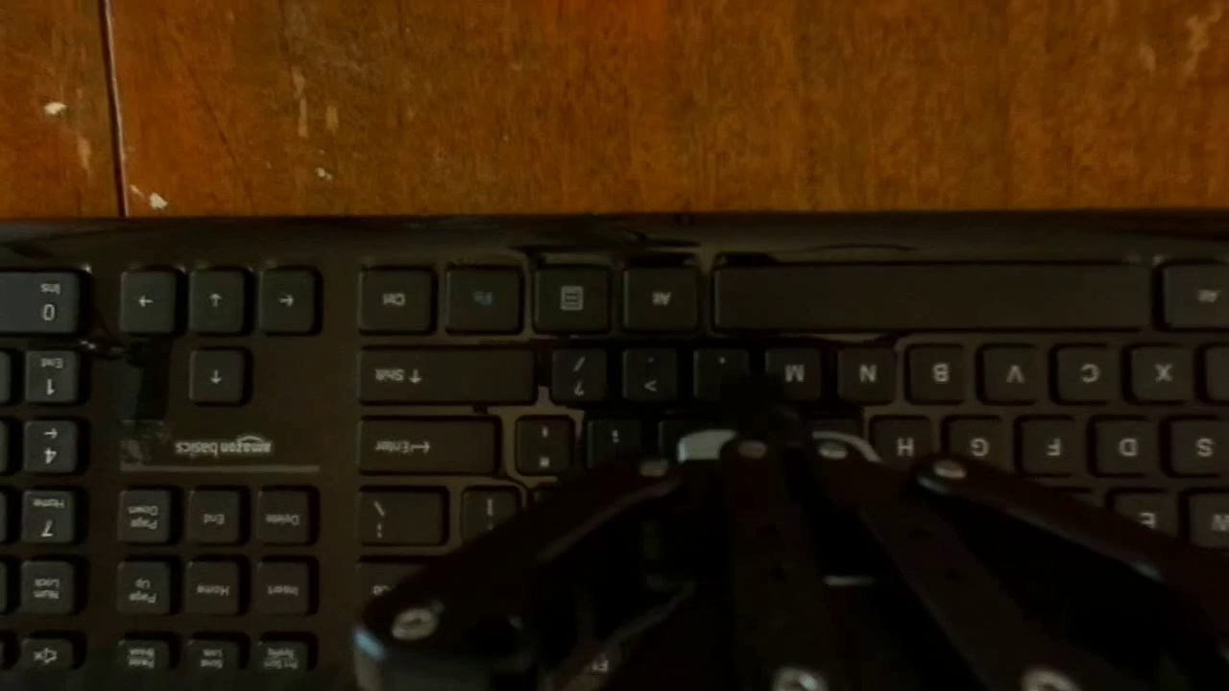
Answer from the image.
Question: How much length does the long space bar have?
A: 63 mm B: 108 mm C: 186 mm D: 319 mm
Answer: B

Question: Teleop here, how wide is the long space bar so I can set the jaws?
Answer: 17 mm.

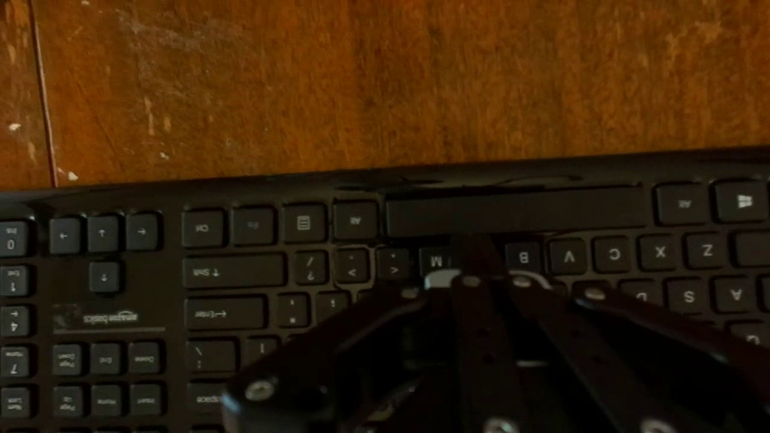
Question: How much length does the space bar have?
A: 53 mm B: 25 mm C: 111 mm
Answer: C

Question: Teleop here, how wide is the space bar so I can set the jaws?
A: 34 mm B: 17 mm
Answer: B

